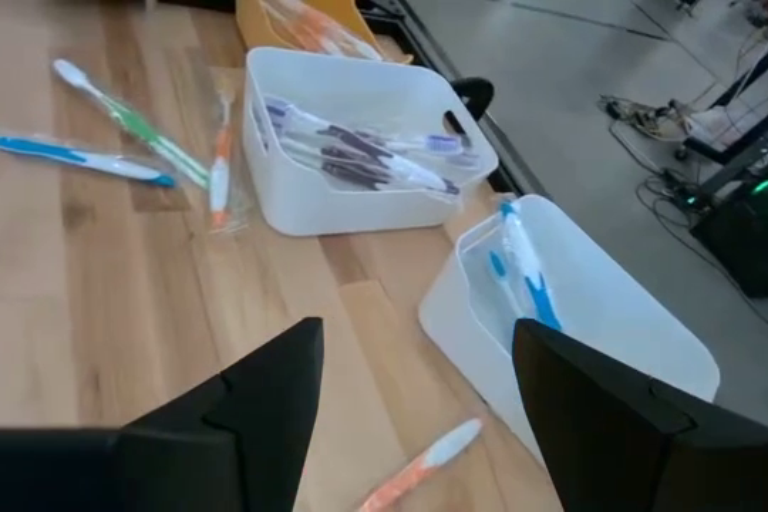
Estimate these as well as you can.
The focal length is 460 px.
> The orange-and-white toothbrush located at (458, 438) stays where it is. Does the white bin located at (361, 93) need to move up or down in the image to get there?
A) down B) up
A
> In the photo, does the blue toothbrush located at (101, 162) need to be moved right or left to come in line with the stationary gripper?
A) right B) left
A
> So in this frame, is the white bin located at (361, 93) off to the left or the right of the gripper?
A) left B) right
A
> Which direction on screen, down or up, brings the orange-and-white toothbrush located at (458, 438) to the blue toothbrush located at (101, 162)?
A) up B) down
A
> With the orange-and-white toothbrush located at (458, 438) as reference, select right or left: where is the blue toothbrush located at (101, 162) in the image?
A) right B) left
B
